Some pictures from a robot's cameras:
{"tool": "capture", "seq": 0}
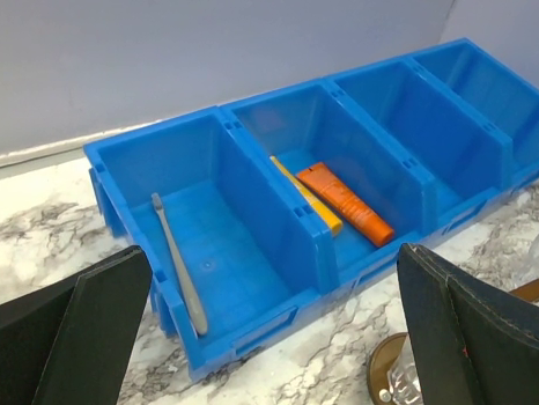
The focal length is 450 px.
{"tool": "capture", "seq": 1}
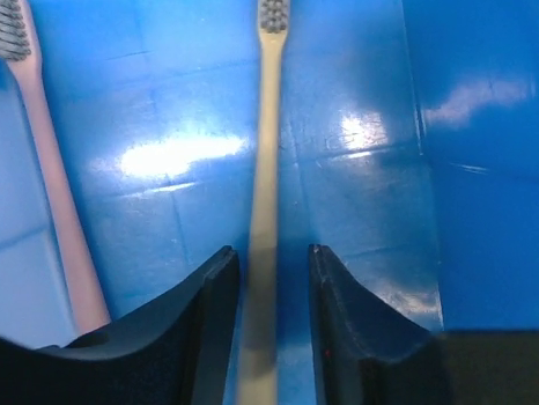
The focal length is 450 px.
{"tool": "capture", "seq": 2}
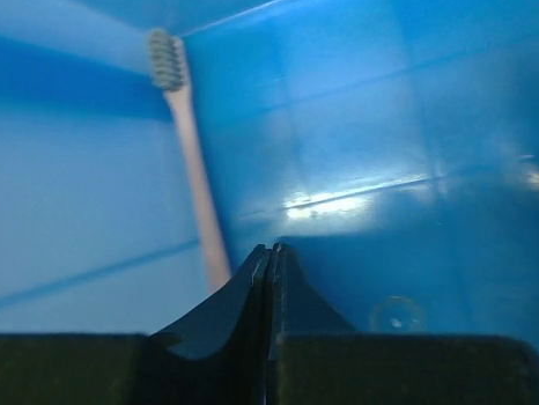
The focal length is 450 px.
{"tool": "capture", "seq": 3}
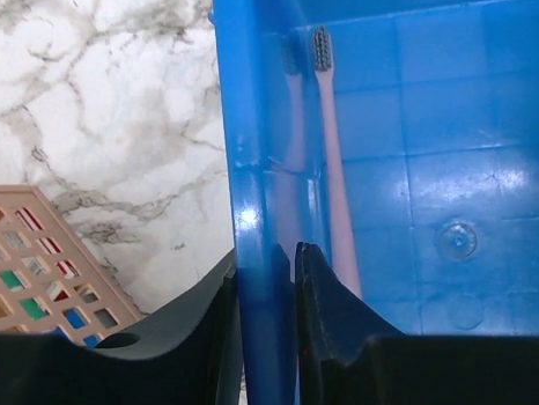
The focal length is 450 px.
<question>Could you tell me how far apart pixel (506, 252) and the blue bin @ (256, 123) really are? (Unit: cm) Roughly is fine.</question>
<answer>~16 centimeters.</answer>
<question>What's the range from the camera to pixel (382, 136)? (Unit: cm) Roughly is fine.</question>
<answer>~22 centimeters.</answer>
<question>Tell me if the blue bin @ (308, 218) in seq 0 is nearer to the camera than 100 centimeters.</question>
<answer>Yes.</answer>
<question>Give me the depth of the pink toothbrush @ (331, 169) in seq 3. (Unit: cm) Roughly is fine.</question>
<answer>~22 centimeters.</answer>
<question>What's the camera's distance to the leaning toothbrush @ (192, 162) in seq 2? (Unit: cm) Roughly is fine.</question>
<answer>~16 centimeters.</answer>
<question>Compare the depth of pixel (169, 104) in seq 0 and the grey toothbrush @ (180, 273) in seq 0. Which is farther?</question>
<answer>Pixel (169, 104) in seq 0.</answer>
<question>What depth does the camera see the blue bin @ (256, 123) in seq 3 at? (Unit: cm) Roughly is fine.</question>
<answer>~13 centimeters.</answer>
